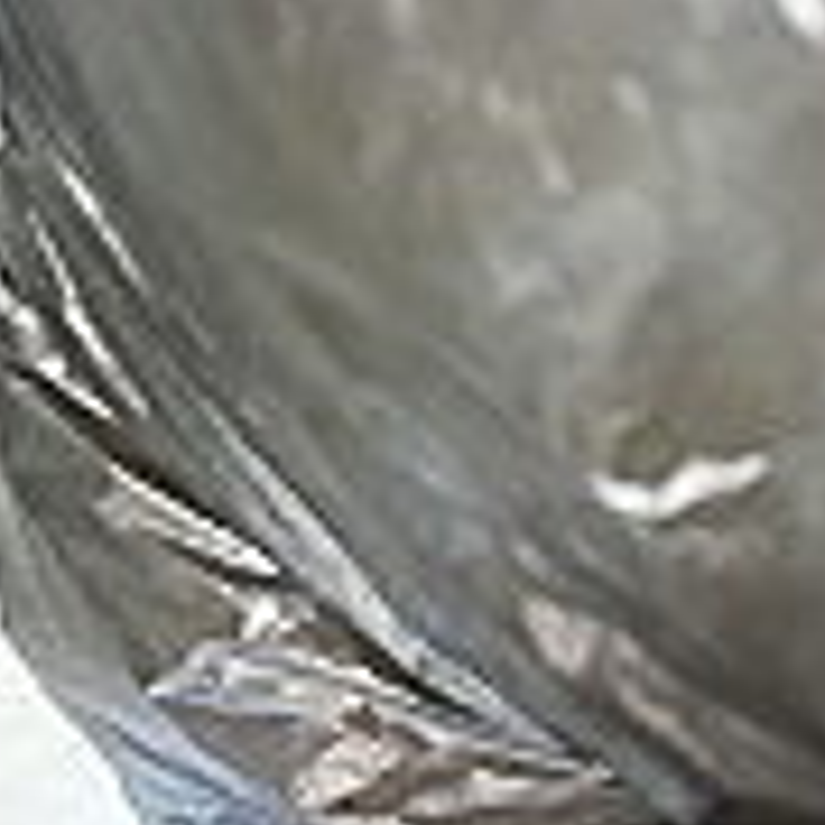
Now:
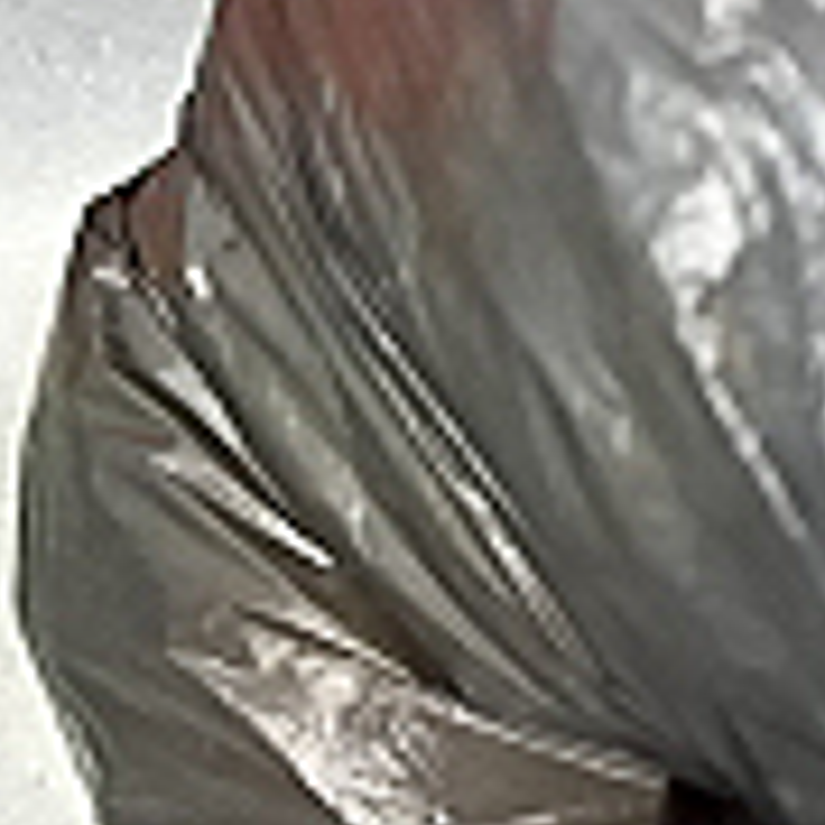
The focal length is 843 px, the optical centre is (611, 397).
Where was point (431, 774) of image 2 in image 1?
out of view
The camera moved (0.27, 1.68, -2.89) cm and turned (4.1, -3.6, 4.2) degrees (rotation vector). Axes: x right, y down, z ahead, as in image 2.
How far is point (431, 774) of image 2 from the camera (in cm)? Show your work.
Match in image 1: out of view, so can't triangulate
Estimated depth ≈ 14.8 cm
